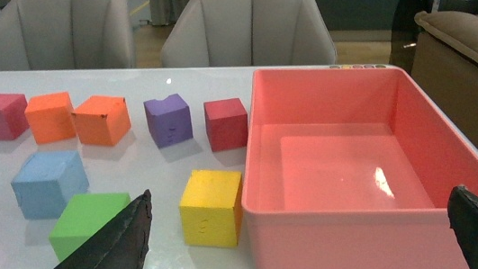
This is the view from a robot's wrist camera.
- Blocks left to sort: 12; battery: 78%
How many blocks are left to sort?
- 12 blocks
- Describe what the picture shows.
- Several coloured blocks sit on a pale table beside an empty pink bin, with grey chairs behind and dark gripper fingers at the lower edges.
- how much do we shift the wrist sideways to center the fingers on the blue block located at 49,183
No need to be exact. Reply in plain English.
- That's 25 cm to the left.
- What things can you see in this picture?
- Coloured blocks, a pink bin, a table, grey chairs, gripper fingers
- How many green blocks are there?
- One
